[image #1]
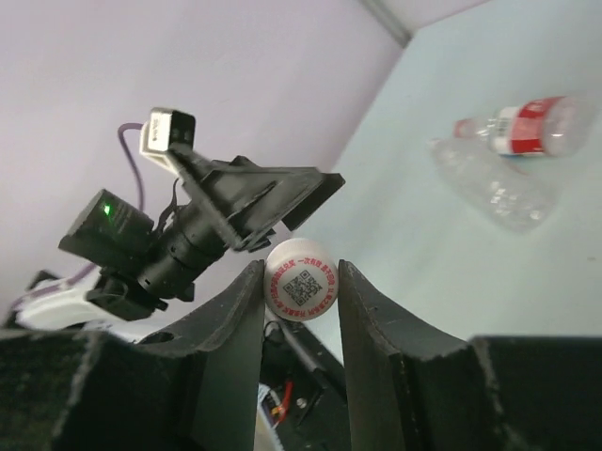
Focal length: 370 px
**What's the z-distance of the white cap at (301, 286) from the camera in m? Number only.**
0.135

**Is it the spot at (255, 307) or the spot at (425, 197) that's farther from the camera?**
spot at (425, 197)

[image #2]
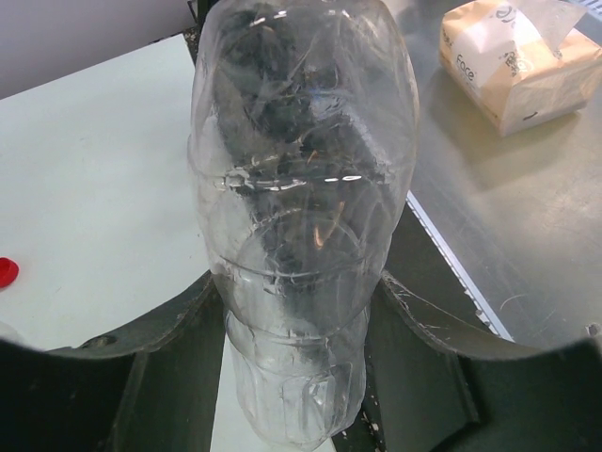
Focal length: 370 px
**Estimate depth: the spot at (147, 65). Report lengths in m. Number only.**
0.556

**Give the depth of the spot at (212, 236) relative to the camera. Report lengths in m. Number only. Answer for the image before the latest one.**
0.324

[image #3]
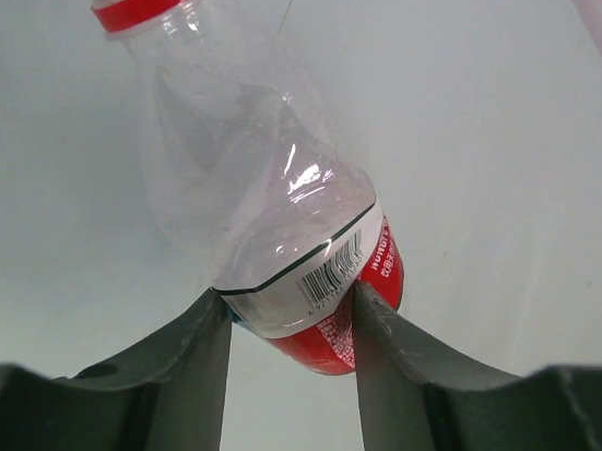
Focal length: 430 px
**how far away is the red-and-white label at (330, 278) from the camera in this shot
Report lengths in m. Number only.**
0.130

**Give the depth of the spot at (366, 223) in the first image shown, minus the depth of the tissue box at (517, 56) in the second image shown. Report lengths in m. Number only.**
0.315

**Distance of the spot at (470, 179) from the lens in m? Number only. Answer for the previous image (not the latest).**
0.367

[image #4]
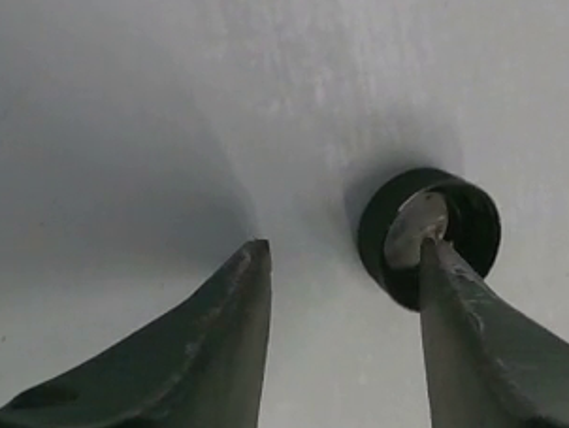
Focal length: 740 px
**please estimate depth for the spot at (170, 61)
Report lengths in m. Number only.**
0.135

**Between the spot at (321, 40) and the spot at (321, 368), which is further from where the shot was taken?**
spot at (321, 368)

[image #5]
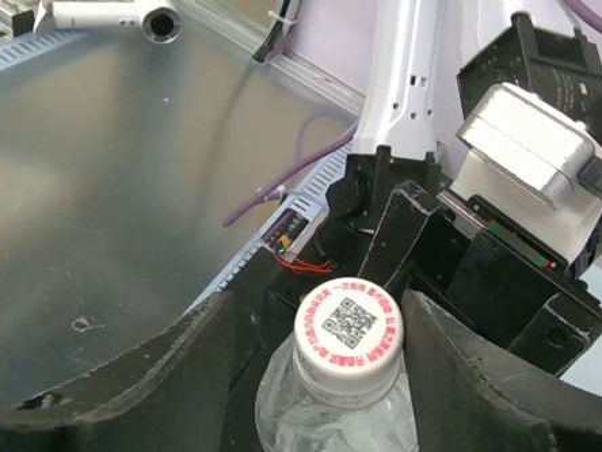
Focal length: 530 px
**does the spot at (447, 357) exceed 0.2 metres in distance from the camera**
No

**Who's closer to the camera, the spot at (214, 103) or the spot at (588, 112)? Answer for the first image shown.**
spot at (588, 112)

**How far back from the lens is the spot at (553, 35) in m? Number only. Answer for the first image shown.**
0.518

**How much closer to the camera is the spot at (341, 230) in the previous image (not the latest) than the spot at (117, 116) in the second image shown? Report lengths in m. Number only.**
0.345

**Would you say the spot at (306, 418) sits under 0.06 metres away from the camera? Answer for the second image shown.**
No

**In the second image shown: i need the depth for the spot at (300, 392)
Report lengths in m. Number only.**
0.124

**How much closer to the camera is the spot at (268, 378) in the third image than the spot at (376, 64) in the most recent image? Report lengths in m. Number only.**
0.266

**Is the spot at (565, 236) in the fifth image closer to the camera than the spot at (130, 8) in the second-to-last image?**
No

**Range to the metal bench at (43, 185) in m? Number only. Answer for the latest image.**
0.513

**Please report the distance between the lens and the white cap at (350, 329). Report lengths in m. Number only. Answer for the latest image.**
0.135

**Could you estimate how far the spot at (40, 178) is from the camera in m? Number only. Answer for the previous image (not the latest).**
0.134

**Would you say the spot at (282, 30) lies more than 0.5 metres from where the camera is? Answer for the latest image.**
Yes

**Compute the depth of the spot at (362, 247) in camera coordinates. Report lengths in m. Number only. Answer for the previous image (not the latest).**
0.159

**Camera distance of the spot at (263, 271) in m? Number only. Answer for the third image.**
0.125

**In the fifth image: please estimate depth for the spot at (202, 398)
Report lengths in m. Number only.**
0.102

